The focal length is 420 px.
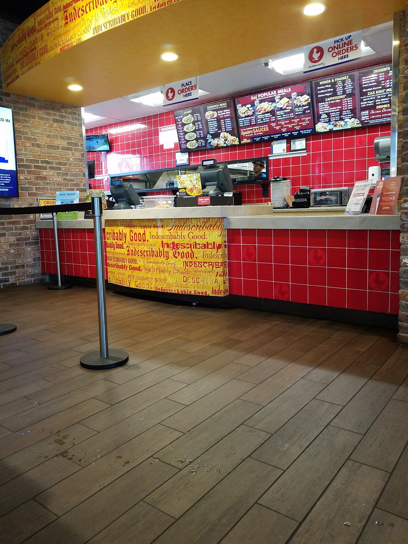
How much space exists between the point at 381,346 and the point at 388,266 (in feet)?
2.24

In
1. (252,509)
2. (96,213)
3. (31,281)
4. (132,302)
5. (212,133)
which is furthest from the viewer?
(212,133)

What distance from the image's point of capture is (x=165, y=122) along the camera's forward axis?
8516mm

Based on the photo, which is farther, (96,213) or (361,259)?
(361,259)

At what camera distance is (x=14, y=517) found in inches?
54.6

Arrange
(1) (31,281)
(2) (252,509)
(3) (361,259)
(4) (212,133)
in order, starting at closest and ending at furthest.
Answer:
(2) (252,509) < (3) (361,259) < (1) (31,281) < (4) (212,133)

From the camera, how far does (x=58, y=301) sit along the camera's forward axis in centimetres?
496

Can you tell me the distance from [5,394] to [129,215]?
278 cm

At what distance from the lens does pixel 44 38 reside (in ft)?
15.5

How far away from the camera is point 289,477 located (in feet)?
5.10

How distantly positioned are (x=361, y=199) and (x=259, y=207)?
49.3 inches

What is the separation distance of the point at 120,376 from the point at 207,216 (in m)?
2.04

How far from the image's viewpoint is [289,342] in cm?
313

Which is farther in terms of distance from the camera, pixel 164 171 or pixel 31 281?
pixel 164 171

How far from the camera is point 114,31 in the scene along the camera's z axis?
400 centimetres

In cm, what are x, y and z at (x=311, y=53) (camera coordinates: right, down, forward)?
(108, -219, 424)

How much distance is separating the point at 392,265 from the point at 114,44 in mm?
3439

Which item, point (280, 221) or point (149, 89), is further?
point (149, 89)

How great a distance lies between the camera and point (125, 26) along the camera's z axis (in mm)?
3900

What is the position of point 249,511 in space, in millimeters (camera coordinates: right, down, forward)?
(149, 783, 1378)

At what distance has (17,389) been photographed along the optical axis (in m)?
2.43

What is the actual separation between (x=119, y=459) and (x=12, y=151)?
5338 millimetres

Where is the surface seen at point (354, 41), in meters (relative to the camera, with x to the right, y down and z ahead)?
(1.44, -2.21, 4.04)
